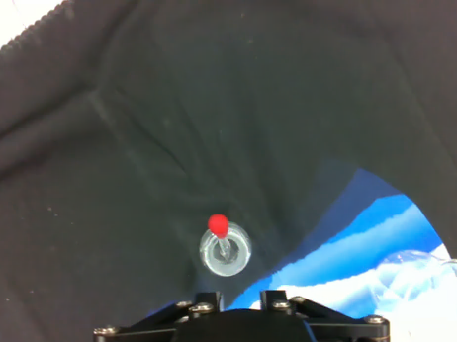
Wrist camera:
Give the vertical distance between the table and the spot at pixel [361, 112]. 0 cm
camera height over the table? 44 cm
